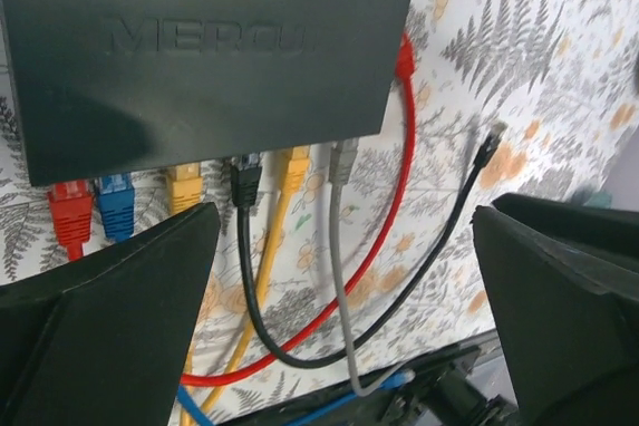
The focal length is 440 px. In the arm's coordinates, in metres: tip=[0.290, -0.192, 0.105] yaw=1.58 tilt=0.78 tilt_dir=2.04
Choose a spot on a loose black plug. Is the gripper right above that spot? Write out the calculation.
Loose black plug: at (491, 139)
Where the gripper would land: (251, 147)
Error right in the picture ≈ 0.203 m
Error up in the picture ≈ -0.071 m
Picture right, in the arm's axes = (cos(yaw), sin(yaw)) = (cos(1.58), sin(1.58)) = (-0.009, 1.000)
Picture up, in the arm's axes = (-sin(yaw), cos(yaw)) = (-1.000, -0.009)
Move = error right × picture right + error up × picture up = 0.203 × (-0.009, 1.000) + (-0.071) × (-1.000, -0.009) = (0.069, 0.204) m
Goal = tip + move = (0.290, -0.192) + (0.069, 0.204) = (0.359, 0.012) m
Distance to move = √(0.069² + 0.204²) = 0.215 m
Lined up (within 0.02 m)? 0.215 ≥ 0.02, so no
